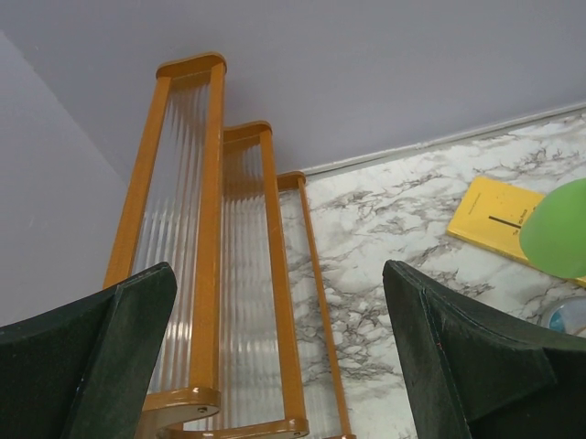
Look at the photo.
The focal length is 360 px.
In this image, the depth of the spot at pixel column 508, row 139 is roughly seventy-four centimetres.
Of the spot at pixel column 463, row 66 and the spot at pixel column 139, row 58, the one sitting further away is the spot at pixel column 463, row 66.
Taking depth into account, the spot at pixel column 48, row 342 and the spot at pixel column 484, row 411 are nine centimetres apart.
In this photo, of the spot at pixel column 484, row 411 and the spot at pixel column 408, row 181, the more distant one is the spot at pixel column 408, row 181.
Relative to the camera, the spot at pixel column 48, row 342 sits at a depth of seven centimetres.
